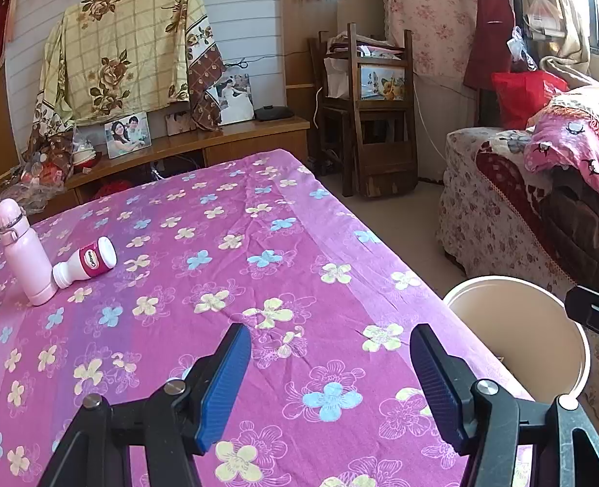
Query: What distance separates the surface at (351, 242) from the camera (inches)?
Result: 15.8 inches
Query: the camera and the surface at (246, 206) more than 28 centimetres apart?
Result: yes
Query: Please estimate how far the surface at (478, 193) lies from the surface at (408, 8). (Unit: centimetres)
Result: 125.6 centimetres
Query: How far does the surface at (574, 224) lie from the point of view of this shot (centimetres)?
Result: 43.2 centimetres
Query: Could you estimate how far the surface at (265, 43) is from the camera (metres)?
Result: 1.436 metres
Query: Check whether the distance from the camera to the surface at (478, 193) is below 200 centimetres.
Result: yes
